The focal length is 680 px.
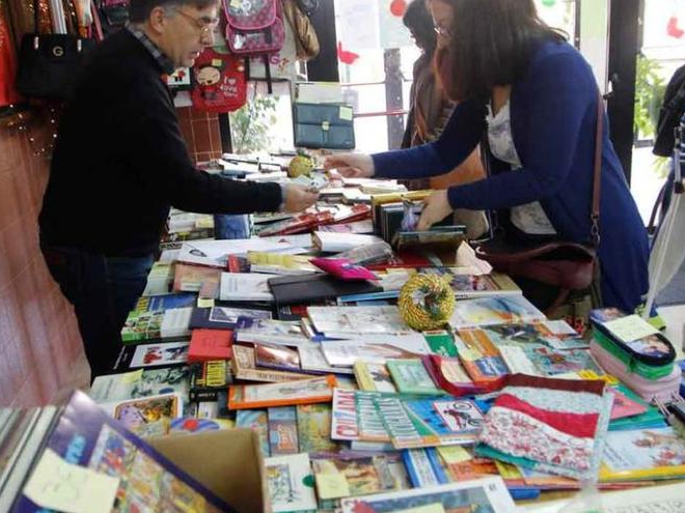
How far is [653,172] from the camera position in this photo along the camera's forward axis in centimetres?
519

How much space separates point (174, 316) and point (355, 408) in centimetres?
61

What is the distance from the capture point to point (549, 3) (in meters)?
4.36

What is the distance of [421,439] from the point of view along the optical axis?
1.09m

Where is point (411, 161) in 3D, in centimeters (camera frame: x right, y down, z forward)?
(22, -31, 219)

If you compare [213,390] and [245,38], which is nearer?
[213,390]

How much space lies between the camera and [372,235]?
2244 millimetres

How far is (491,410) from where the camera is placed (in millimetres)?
1144

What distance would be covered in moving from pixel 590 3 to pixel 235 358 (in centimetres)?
391

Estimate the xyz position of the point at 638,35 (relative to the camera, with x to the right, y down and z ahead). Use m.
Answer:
(1.88, -1.40, 4.34)

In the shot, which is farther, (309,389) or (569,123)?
(569,123)

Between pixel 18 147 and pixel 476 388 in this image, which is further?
pixel 18 147

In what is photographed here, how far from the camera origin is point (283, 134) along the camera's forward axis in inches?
175

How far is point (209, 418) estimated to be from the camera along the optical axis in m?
1.18

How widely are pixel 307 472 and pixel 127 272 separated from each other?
1272mm

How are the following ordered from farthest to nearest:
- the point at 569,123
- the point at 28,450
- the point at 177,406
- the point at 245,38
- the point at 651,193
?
the point at 651,193 > the point at 245,38 > the point at 569,123 > the point at 177,406 > the point at 28,450

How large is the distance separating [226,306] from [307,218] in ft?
2.76

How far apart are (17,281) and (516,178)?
82.9 inches

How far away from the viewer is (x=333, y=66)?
4.16 meters

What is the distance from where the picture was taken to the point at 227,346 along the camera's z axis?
4.67 feet

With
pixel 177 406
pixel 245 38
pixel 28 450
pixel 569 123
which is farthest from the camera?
pixel 245 38

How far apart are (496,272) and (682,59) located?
11.8ft

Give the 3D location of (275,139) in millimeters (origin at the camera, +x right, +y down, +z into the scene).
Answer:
(-438, -766, 4432)
